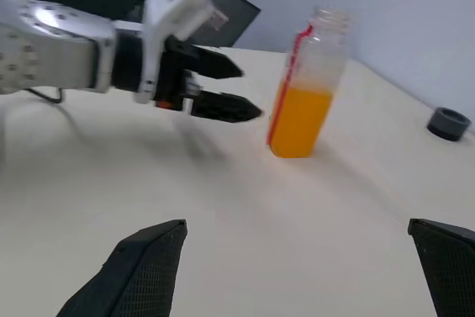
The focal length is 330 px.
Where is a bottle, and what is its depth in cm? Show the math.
Location: (316, 60)
Edges: (285, 75), (333, 91)
Size in pixels = sqrt((333 - 285)^2 + (91 - 75)^2) = 51 px
Actual size: about 5.9 cm
Distance from the camera = focal length * actual size / size in pixels = 330 * 5.9 / 51 = 38.2 cm
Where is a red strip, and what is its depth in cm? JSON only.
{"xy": [307, 32], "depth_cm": 35.0}
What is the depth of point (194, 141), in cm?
38.2
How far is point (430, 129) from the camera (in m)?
0.599
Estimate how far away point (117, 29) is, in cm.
29.0
